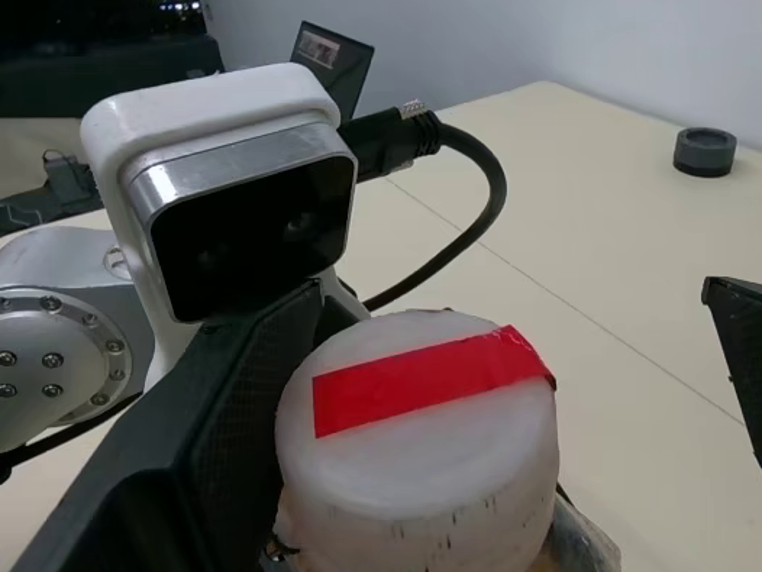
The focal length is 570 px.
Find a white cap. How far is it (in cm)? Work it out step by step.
Pixel: (420, 430)
Edge pixels: (277, 449), (558, 449)
Span in pixels = 558 - 277 = 281 px
Actual span: about 3.9 cm
Distance from the camera = focal length * actual span / span in pixels = 570 * 3.9 / 281 = 7.9 cm
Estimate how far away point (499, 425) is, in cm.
7.9
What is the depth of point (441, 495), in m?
0.071
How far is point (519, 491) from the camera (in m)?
0.075
